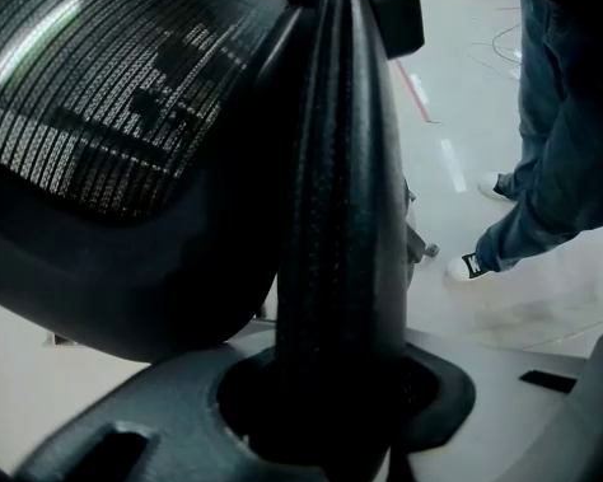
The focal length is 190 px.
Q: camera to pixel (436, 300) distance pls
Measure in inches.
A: Approximately 31.0 inches.
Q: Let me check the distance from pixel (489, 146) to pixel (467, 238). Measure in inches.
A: Approximately 21.5 inches.
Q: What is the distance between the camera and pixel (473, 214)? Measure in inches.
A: Approximately 28.1 inches.
